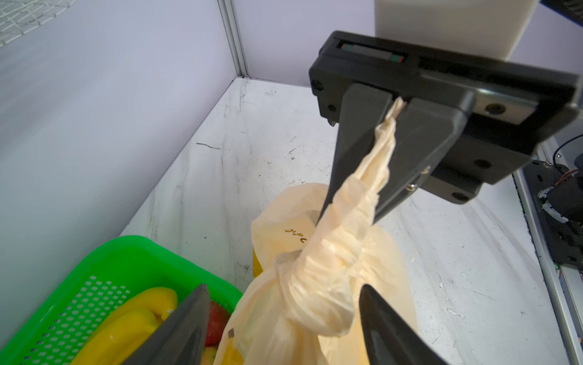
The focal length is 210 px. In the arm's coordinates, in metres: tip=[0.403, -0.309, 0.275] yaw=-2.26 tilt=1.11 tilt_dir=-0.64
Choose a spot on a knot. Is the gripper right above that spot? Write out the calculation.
Knot: pixel (315, 300)
Spot straight below the gripper: (301, 328)
Error right in the picture ≈ 0.012 m
Error up in the picture ≈ -0.004 m
Picture right, in the arm's axes = (cos(yaw), sin(yaw)) = (cos(-2.26), sin(-2.26)) = (-0.636, -0.772)
Picture up, in the arm's axes = (-sin(yaw), cos(yaw)) = (0.772, -0.636)
Move = error right × picture right + error up × picture up = 0.012 × (-0.636, -0.772) + (-0.004) × (0.772, -0.636) = (-0.011, -0.007) m
Goal = tip + move = (0.403, -0.309) + (-0.011, -0.007) = (0.392, -0.316) m
Distance to move = √((-0.011)² + (-0.007)²) = 0.013 m
Lined up (within 0.02 m)? 0.013 < 0.02, so yes
